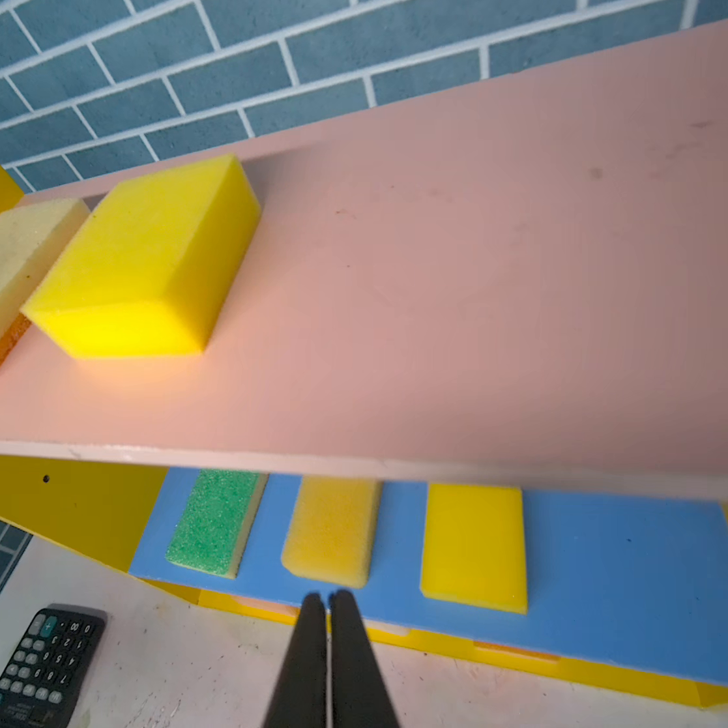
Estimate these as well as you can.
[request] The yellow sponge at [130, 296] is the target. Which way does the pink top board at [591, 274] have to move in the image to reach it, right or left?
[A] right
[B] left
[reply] B
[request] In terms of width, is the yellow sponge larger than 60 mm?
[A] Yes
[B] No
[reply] A
